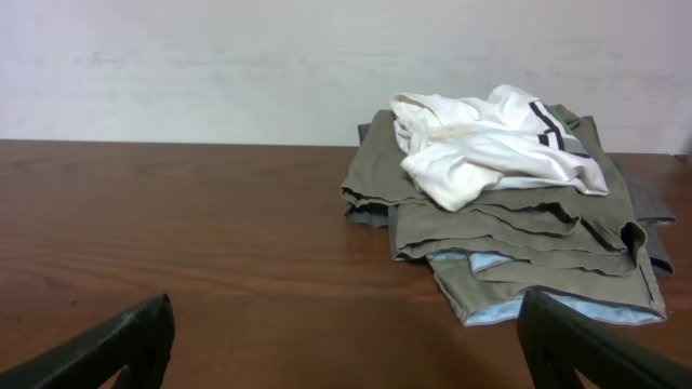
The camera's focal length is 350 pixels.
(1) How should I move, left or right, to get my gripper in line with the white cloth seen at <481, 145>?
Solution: Right.
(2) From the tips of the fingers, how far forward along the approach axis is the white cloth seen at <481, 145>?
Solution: 0.275 meters.
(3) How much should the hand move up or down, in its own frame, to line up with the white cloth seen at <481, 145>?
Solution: 0.033 meters down.
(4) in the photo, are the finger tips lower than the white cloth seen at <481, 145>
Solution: Yes.
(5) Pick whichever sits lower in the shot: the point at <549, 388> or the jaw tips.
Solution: The point at <549, 388>.
